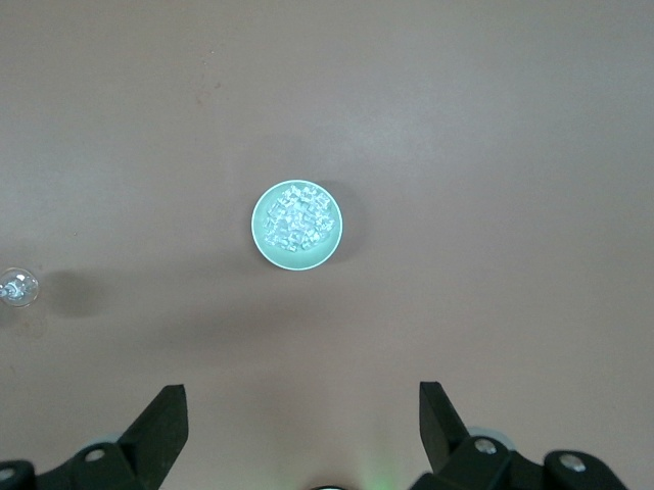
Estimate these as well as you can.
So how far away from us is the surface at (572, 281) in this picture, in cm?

64.4 centimeters

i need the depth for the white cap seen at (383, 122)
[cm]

I can't see the white cap here.

